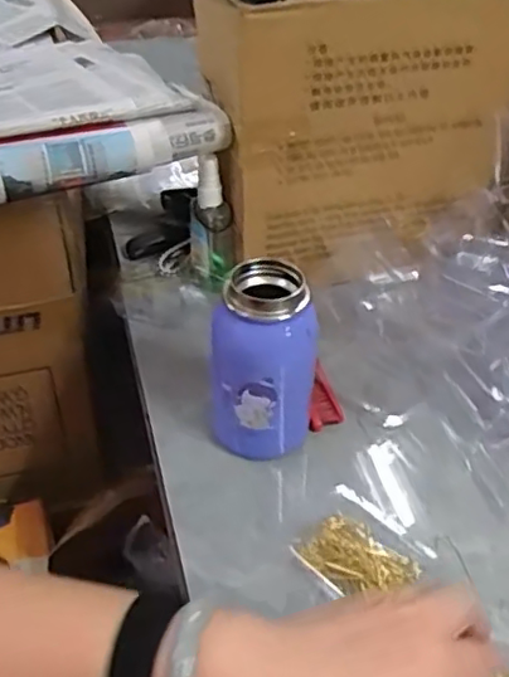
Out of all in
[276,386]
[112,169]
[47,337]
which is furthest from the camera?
[47,337]

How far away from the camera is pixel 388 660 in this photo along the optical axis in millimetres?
321

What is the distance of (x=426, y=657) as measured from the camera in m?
0.324

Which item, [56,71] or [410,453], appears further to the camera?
[56,71]

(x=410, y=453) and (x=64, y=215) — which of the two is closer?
(x=410, y=453)

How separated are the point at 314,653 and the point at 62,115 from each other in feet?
1.572

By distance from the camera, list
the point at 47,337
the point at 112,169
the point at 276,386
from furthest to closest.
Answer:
the point at 47,337
the point at 112,169
the point at 276,386

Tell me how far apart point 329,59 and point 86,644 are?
492 mm

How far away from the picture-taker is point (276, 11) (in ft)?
1.924

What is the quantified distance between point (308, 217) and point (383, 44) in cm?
16.7

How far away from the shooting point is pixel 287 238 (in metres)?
0.710

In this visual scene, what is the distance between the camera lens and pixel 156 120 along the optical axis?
0.644 m

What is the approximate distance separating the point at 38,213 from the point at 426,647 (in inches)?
21.46

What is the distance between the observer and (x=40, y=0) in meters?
1.050

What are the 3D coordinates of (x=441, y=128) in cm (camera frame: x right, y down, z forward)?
(17.7, -19.9, 69.0)

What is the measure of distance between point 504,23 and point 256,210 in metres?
0.271

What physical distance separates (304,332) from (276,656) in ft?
0.740

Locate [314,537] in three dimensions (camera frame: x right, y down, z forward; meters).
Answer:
(0.041, 0.136, 0.490)

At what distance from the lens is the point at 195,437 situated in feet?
1.892

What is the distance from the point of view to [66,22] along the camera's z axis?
100.8cm

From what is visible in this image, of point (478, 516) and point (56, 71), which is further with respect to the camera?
point (56, 71)

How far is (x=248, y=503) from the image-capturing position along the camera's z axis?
1.698 ft

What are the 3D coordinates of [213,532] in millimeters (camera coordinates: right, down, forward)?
(-28, 135, 503)
